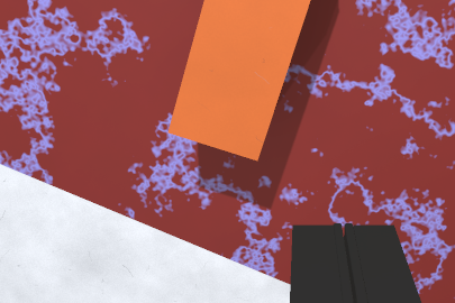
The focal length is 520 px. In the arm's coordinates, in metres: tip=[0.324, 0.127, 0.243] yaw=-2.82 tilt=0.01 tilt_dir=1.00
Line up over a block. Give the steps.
Block: pixel (252, 20)
Where the gripper would land: (321, 84)
Error right in the image ≈ -0.034 m
Error up in the image ≈ 0.045 m
Image right, in the arm's axes = (cos(yaw), sin(yaw)) = (cos(-2.82), sin(-2.82)) = (-0.949, -0.316)
Image up, in the arm's axes = (-sin(yaw), cos(yaw)) = (0.316, -0.949)
Move = error right × image right + error up × image up = -0.034 × (-0.949, -0.316) + 0.045 × (0.316, -0.949) = (0.046, -0.032) m
Target = tip + move = (0.324, 0.127) + (0.046, -0.032) = (0.370, 0.095) m
Distance to move = √(0.046² + (-0.032)²) = 0.056 m
Lined up already (within 0.02 m)? 0.056 ≥ 0.02, so no
